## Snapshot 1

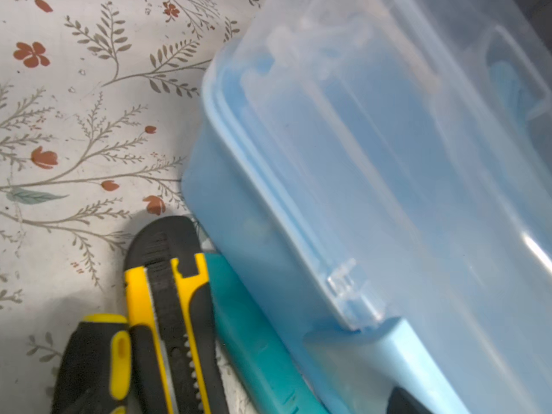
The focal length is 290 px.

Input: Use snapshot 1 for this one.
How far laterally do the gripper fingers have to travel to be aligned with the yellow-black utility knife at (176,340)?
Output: left: 29 millimeters
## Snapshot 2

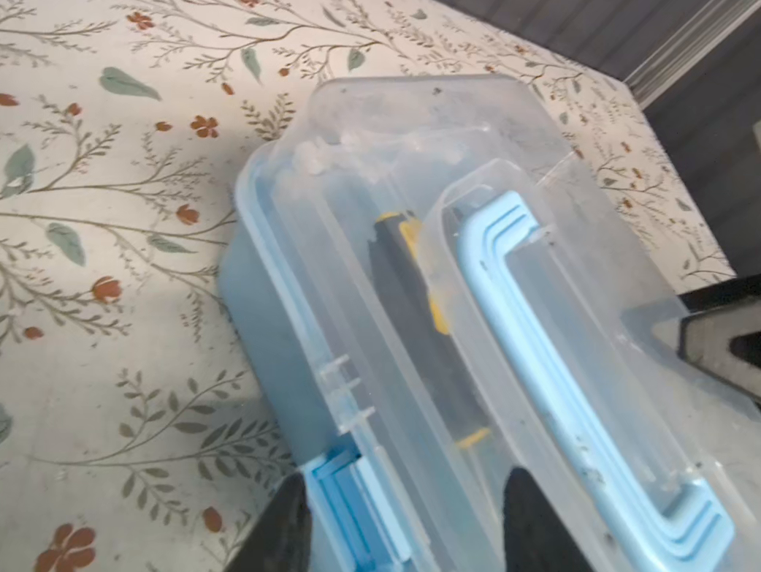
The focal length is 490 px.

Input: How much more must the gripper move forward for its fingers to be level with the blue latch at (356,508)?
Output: 40 millimeters
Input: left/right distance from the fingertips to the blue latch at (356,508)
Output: left: 15 millimeters
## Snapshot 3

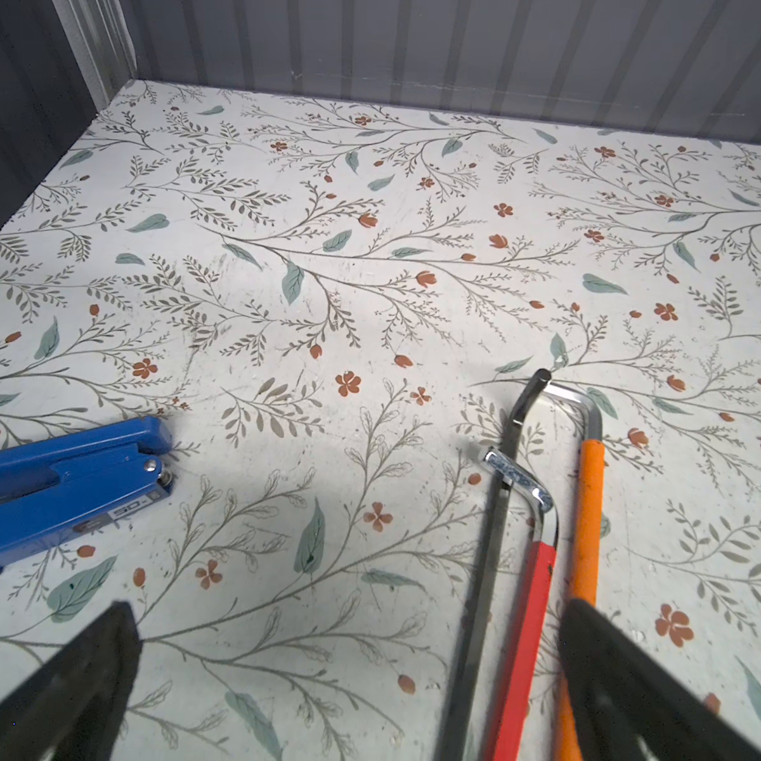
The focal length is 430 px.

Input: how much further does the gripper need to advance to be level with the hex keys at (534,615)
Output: 66 millimeters
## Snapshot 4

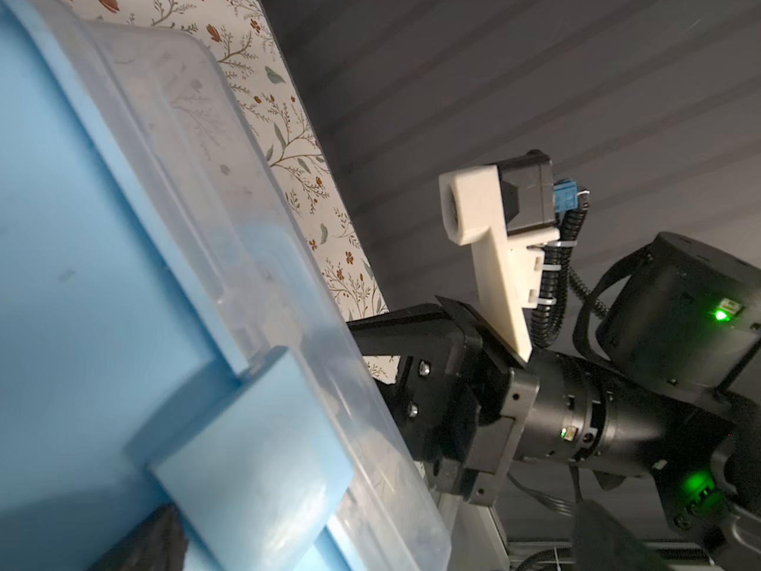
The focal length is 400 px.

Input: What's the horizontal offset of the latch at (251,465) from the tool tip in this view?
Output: left: 31 millimeters
